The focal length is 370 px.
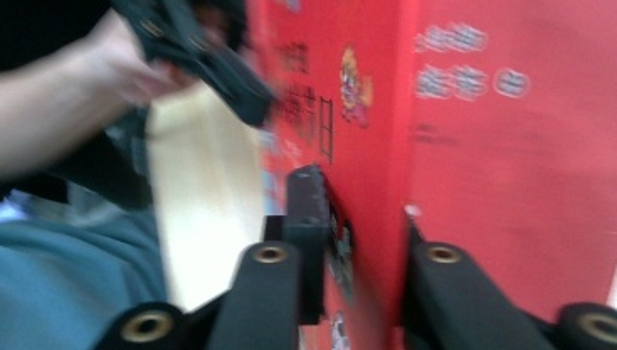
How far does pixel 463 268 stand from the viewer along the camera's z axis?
0.068 m

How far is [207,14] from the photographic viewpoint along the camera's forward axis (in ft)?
0.729

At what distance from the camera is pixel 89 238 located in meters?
0.372

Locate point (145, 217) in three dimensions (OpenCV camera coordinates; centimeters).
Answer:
(-20.7, 5.4, 46.0)

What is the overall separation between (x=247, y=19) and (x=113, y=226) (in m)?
0.319

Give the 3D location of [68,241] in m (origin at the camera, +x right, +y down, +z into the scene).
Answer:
(-0.227, 0.063, 0.340)

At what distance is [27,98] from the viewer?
12.99 inches

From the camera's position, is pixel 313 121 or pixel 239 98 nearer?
pixel 313 121

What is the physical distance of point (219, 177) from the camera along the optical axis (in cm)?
37.1

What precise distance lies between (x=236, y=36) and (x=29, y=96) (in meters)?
0.236

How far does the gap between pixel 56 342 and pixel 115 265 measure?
0.077 m

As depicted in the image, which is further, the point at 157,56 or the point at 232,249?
the point at 232,249

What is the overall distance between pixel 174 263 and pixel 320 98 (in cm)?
30.5

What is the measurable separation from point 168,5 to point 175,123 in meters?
0.272

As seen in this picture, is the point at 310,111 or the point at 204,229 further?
the point at 204,229

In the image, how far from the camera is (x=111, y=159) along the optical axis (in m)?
0.559

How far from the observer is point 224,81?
176 mm

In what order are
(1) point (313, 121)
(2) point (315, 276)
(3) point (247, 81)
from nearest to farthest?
1. (2) point (315, 276)
2. (1) point (313, 121)
3. (3) point (247, 81)

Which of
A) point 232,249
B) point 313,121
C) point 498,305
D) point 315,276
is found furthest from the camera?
point 232,249

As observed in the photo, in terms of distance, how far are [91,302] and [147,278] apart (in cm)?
5.7

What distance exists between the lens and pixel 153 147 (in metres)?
0.437

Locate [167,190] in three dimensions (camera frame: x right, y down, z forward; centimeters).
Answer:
(-15.4, 1.7, 39.7)

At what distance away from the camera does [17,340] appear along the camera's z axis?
25.0 cm
